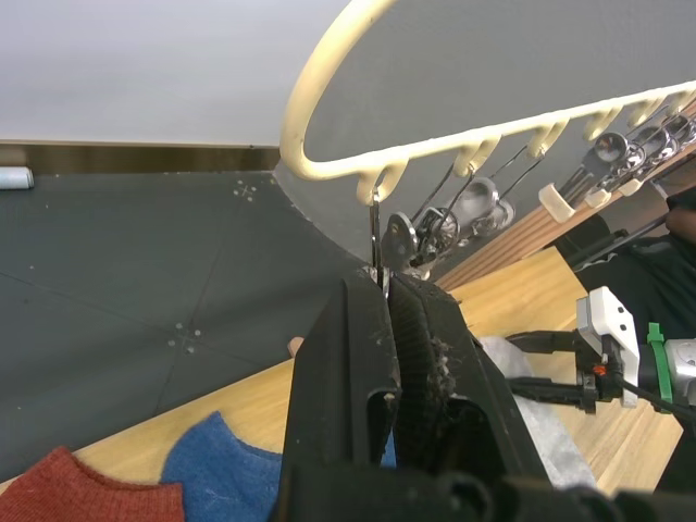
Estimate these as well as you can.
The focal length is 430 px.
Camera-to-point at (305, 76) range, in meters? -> 0.085
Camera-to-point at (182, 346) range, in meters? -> 0.983
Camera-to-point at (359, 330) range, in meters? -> 0.072
